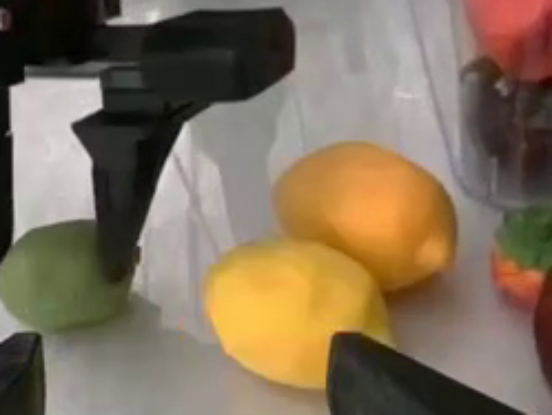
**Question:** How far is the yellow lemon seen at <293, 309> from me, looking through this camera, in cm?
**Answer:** 23.4

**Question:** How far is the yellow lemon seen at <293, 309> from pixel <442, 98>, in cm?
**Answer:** 18.1

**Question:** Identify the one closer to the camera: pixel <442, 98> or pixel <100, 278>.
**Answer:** pixel <100, 278>

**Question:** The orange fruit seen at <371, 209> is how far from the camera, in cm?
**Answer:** 25.9

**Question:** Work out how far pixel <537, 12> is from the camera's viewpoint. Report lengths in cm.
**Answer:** 25.1

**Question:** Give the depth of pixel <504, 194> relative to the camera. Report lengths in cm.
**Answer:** 31.4

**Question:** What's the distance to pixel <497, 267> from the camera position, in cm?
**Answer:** 27.2

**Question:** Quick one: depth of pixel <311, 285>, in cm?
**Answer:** 23.8

